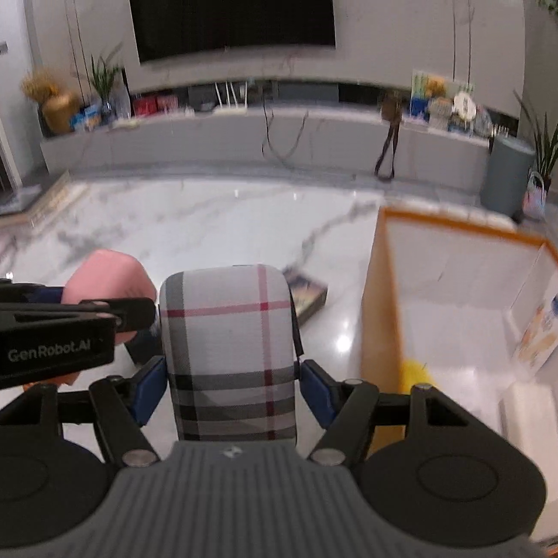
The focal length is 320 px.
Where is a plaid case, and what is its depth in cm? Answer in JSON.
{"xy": [226, 320], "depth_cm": 12.8}
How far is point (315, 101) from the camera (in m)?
1.613
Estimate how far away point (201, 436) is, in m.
0.126
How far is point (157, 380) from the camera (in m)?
0.116
